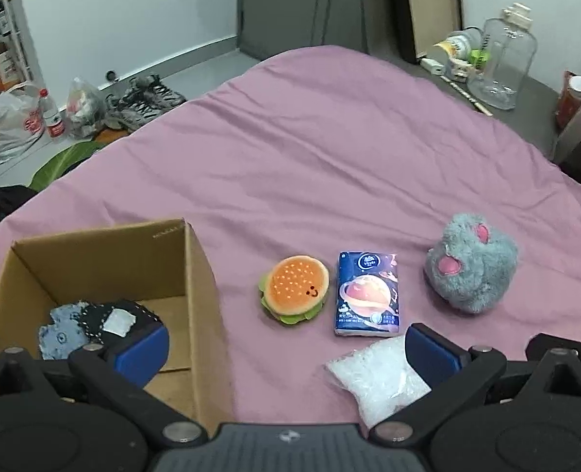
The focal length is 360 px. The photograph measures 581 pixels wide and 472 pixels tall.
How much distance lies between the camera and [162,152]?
0.41 metres

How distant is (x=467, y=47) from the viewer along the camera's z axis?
27.30 inches

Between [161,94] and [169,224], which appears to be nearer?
[169,224]

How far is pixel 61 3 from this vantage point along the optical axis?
2.688 feet

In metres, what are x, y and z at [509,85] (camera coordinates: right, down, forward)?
(0.433, -0.299, 0.573)

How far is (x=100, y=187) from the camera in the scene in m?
0.37

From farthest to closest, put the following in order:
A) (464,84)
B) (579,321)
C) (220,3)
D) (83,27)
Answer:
(220,3) → (83,27) → (464,84) → (579,321)

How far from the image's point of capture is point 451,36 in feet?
2.34

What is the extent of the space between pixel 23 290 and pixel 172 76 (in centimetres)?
137.3

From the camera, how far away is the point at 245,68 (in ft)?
4.71

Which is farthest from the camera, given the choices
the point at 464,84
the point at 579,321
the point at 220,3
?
the point at 220,3

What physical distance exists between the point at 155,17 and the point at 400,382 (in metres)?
1.44

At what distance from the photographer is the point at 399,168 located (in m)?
0.41

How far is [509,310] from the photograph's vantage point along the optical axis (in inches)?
11.71

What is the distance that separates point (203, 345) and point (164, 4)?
4.593 ft

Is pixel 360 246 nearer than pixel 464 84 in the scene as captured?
Yes

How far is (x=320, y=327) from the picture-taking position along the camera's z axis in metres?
0.29

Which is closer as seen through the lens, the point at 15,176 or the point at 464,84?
the point at 464,84

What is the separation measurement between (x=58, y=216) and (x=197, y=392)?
0.952 ft

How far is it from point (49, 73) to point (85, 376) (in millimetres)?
1323

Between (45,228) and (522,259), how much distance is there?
52.1 cm

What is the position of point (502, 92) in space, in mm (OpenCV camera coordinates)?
(422, -287, 588)

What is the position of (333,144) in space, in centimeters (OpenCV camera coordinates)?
(5.2, -11.1, 42.4)
